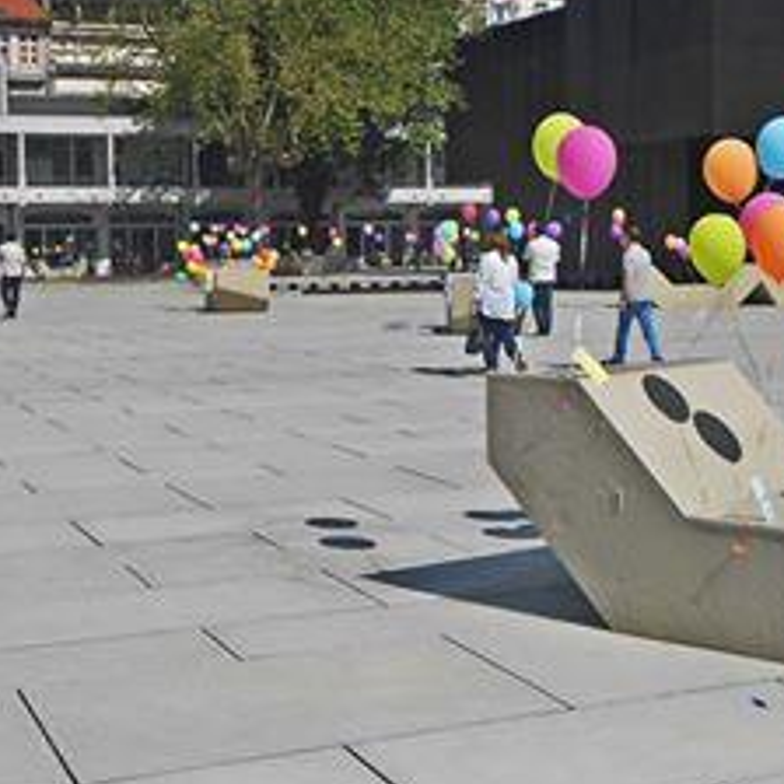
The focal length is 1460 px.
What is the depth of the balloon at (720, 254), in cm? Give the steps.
Edges: (716, 212), (716, 287)
True size ≈ 37.3 cm
Apparent size = 287 - 212 = 75 px
Distance = focal length · true size / apparent size = 1460 · 37.3 / 75 = 726.1 cm
